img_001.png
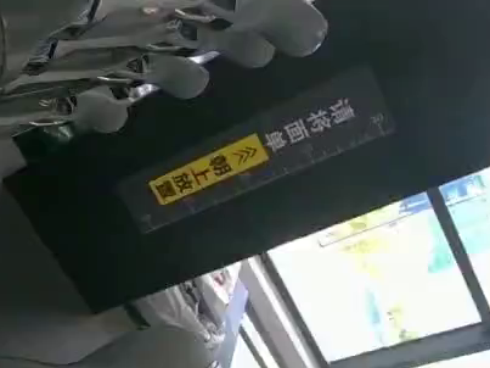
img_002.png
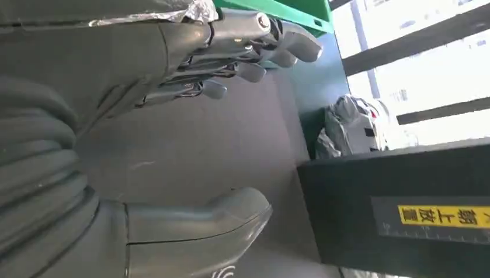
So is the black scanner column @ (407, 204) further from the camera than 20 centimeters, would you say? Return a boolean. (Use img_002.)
true
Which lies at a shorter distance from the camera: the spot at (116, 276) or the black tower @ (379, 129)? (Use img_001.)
the black tower @ (379, 129)
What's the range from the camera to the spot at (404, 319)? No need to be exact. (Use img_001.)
241 centimeters
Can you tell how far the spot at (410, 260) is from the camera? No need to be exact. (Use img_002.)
29 centimeters
